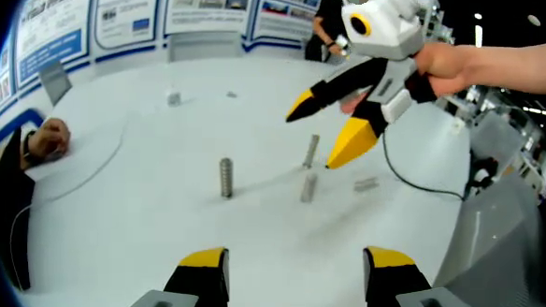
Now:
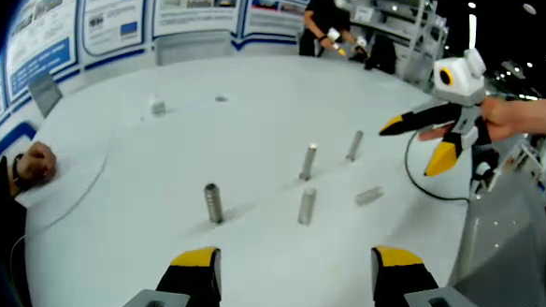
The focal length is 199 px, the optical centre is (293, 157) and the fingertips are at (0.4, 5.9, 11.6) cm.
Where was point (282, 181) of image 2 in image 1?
[287, 166]
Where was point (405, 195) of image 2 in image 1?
[399, 186]
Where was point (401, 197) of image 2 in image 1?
[395, 188]
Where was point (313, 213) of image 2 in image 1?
[314, 197]
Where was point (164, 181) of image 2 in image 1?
[177, 160]
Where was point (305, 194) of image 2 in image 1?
[307, 179]
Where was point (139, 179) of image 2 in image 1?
[154, 158]
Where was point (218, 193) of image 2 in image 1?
[232, 168]
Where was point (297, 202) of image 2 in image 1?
[300, 187]
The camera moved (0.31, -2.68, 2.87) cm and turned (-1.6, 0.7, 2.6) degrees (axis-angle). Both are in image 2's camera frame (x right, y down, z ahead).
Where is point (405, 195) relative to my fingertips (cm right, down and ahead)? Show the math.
Match in image 1: (399, 186)
Lens distortion: too large to triangulate
Depth ≈ 30.1 cm
Right of the camera ≈ 19.4 cm
Down from the camera ≈ 6.5 cm
Offset = (right, down, depth) - fingertips = (19.4, 6.5, 30.1) - (0.4, 5.9, 11.6) = (19.0, 0.6, 18.5) cm
Between the fingers? no
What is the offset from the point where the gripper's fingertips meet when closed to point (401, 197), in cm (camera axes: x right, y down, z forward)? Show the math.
Match in image 1: (395, 188)
Lens distortion: too large to triangulate
Depth ≈ 29.7 cm
Right of the camera ≈ 18.3 cm
Down from the camera ≈ 6.7 cm
Offset = (right, down, depth) - fingertips = (18.3, 6.7, 29.7) - (0.4, 5.9, 11.6) = (17.9, 0.8, 18.1) cm
Between the fingers? no
